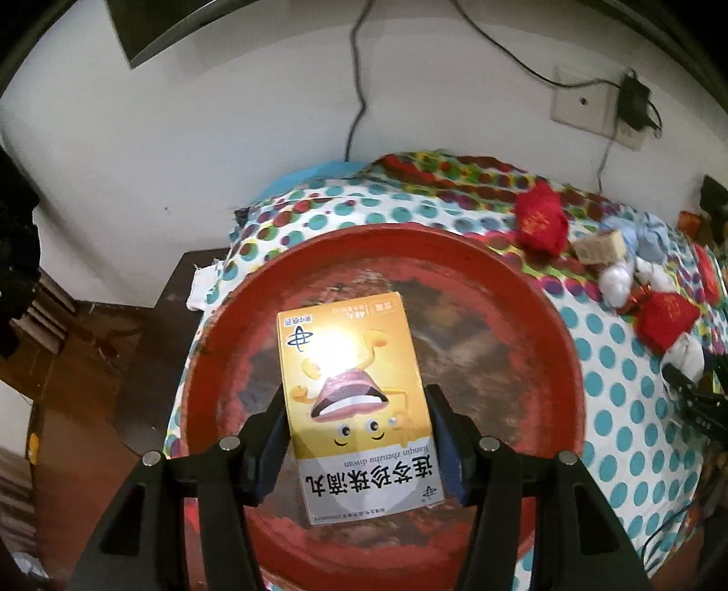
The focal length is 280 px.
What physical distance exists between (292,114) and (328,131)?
58 mm

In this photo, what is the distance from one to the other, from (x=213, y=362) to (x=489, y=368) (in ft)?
0.800

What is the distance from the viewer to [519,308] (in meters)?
0.222

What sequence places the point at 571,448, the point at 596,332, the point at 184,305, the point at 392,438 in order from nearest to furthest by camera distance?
1. the point at 392,438
2. the point at 571,448
3. the point at 596,332
4. the point at 184,305

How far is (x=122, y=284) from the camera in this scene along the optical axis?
91.2cm

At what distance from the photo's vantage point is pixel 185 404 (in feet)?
0.640

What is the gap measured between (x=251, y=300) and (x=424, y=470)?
0.228 meters

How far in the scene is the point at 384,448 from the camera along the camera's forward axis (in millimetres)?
90

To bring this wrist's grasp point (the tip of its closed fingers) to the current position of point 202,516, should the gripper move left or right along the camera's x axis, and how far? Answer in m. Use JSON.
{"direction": "left", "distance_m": 0.036}

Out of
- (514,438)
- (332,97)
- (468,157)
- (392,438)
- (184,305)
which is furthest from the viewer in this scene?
(184,305)

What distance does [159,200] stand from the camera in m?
0.477

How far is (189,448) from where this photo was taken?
0.176 m

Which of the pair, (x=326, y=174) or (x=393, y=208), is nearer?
(x=393, y=208)

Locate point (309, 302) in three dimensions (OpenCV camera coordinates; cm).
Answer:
(-5.0, -1.2, 27.7)

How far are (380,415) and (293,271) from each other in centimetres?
21.5

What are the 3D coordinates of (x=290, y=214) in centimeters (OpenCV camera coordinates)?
(-8.6, -12.4, 32.4)

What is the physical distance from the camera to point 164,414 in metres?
0.392

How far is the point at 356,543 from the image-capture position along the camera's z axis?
0.155 m

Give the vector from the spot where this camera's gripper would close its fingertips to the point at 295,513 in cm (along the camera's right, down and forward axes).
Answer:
(-4.9, 12.0, 4.3)

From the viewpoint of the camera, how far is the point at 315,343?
0.103 m

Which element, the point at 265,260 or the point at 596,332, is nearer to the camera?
the point at 596,332

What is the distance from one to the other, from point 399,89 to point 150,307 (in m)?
1.337

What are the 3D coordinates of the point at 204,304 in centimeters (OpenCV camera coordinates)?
(-29.0, -1.8, 46.7)

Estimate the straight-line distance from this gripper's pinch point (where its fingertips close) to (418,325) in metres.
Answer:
0.128

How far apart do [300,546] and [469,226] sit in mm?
364

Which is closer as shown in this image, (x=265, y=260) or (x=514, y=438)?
(x=514, y=438)

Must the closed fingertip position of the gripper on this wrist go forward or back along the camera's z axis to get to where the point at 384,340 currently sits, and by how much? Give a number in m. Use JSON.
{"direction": "back", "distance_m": 0.028}
